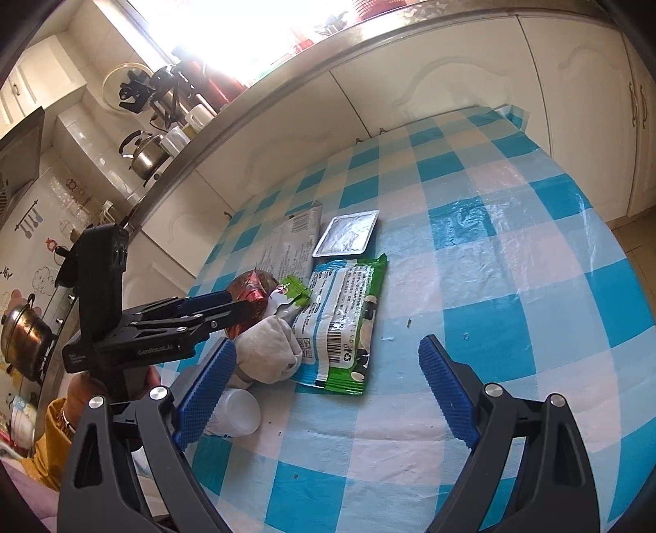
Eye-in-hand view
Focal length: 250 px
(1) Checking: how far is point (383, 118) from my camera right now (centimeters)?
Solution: around 40.6 cm
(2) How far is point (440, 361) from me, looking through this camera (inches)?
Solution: around 3.4 in
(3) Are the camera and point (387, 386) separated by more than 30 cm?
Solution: no
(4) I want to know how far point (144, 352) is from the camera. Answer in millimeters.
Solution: around 123 mm
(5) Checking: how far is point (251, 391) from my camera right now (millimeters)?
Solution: around 196 mm
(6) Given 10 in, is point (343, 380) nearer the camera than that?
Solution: yes
